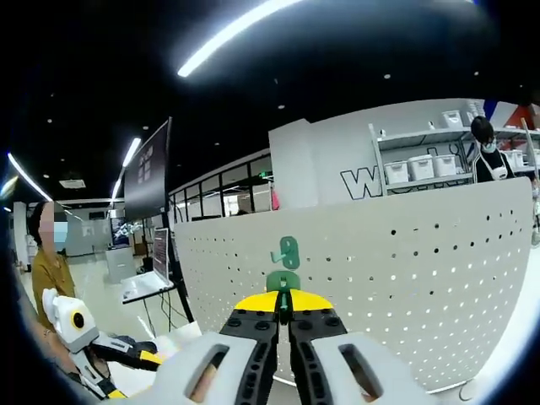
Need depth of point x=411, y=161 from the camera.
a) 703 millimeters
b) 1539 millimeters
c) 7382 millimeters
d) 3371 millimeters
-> b)
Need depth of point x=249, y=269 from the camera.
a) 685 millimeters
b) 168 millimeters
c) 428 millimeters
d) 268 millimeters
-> d)
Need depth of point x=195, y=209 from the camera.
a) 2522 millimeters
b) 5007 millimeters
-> b)
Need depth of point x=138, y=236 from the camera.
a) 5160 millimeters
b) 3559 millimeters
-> b)
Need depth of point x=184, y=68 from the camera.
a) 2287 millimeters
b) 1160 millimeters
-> b)
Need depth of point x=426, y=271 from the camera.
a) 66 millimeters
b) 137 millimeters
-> b)
